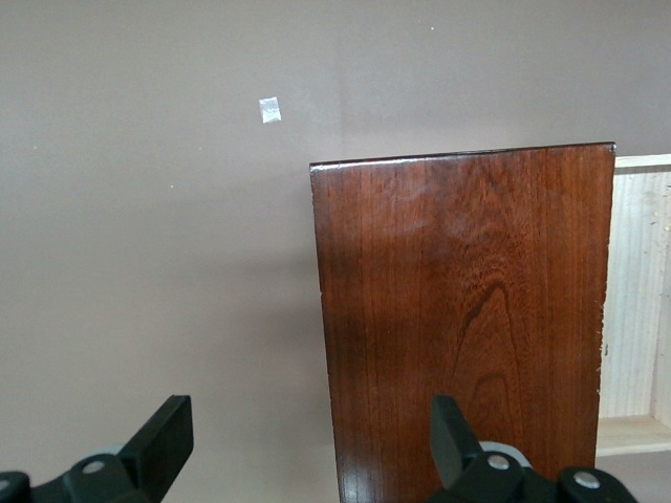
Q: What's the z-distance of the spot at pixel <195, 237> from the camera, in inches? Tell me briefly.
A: The distance between the lens and the spot at pixel <195, 237> is 21.6 in.
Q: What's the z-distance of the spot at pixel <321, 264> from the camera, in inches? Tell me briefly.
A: The distance between the lens and the spot at pixel <321, 264> is 13.7 in.
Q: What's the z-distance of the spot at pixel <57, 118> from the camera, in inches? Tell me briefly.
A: The distance between the lens and the spot at pixel <57, 118> is 20.2 in.
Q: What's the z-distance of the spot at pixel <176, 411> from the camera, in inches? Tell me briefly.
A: The distance between the lens and the spot at pixel <176, 411> is 5.4 in.
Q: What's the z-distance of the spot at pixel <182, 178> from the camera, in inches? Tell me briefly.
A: The distance between the lens and the spot at pixel <182, 178> is 21.0 in.
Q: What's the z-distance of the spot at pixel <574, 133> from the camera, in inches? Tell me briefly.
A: The distance between the lens and the spot at pixel <574, 133> is 20.9 in.
